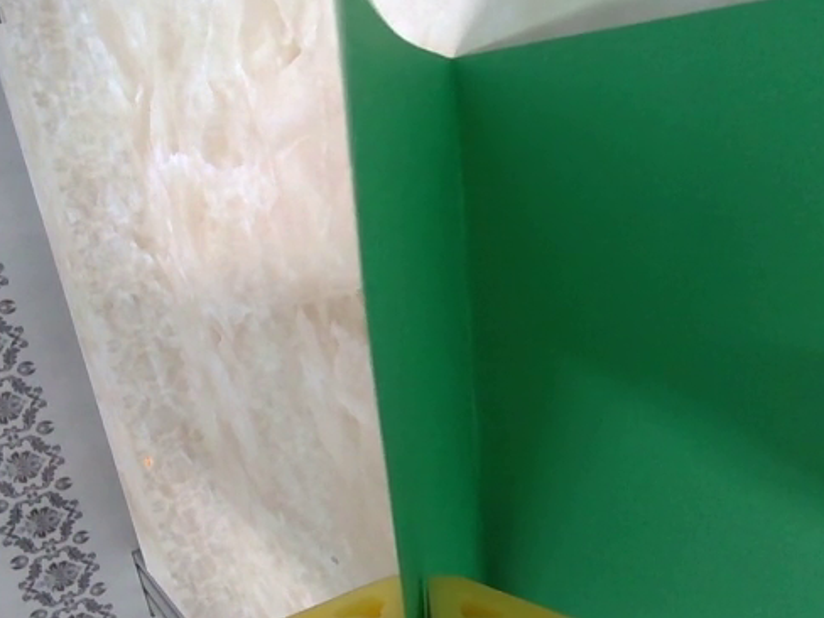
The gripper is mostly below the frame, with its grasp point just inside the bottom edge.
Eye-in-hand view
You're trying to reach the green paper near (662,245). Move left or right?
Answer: right
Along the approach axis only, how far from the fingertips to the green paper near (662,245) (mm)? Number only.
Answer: 32
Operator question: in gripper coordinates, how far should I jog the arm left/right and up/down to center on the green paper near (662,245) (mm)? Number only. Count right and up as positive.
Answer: [37, 43]
